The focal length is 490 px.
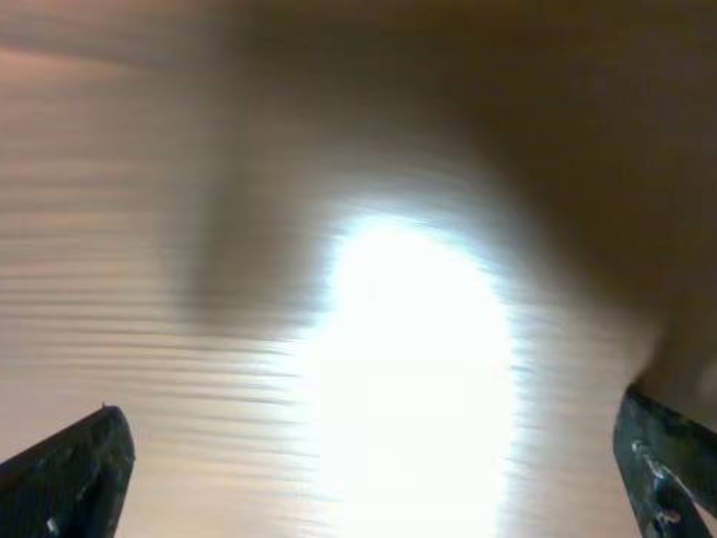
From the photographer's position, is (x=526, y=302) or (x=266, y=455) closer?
(x=526, y=302)

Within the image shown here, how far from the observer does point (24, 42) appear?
8.9cm

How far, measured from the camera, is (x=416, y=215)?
0.086 m

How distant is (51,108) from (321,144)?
0.181 ft

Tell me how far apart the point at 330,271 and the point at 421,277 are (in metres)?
0.018

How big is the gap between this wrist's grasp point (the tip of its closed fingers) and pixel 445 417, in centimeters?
2.1

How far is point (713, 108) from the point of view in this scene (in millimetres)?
68

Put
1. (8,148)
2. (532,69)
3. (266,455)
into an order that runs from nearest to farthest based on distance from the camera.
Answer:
1. (532,69)
2. (8,148)
3. (266,455)

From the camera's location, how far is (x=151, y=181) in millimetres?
96

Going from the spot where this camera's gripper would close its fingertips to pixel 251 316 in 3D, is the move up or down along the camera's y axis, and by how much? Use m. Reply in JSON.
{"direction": "up", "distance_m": 0.024}

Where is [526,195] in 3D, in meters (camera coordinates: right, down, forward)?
(0.028, -0.012, 0.080)

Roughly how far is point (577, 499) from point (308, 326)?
0.071 metres

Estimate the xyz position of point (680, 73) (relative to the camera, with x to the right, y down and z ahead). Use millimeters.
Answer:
(45, -27, 67)

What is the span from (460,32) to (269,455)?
0.106 meters

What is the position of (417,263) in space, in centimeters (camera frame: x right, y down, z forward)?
(1.1, -0.1, 9.0)

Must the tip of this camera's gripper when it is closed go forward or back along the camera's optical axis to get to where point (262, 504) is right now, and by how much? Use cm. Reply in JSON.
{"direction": "forward", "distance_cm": 4.0}

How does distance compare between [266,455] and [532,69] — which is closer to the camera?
[532,69]

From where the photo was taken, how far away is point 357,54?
7.6 cm

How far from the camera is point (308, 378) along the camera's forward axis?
0.359 feet

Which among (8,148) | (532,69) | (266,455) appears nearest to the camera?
(532,69)

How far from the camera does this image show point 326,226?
0.091m

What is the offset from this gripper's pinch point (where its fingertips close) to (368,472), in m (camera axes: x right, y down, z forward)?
(0.002, 0.016, 0.024)

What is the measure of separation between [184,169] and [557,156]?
0.067m

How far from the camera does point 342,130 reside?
0.270 ft

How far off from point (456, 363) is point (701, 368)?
1.72 inches

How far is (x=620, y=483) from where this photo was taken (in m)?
0.102

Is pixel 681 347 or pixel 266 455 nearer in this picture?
pixel 681 347
